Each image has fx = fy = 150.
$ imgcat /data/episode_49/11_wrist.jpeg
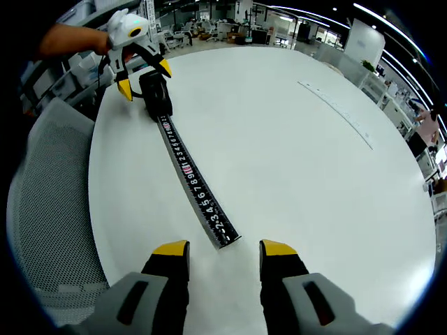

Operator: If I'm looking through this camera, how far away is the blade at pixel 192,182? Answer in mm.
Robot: 174 mm
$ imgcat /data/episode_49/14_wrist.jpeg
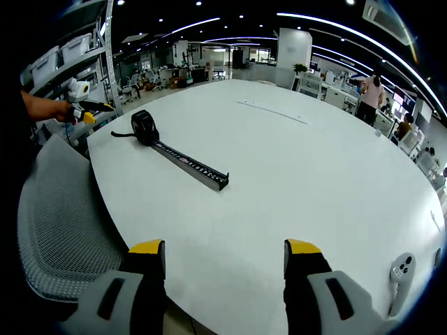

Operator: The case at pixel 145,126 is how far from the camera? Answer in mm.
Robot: 316 mm
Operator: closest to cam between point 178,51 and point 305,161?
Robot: point 305,161
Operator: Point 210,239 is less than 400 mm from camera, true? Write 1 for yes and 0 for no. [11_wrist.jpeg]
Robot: 1
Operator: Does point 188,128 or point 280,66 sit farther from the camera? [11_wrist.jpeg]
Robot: point 280,66
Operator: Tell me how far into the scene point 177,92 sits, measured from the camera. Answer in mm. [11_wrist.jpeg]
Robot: 294 mm
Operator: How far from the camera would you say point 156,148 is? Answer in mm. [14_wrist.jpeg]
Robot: 327 mm
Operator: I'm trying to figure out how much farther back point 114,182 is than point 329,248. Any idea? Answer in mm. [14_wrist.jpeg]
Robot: 94 mm
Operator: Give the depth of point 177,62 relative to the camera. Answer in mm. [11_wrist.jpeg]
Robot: 419 mm
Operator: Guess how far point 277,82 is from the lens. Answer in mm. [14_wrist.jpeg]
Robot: 1013 mm
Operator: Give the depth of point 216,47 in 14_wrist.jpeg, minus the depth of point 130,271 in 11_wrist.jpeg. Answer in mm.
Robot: 4076 mm
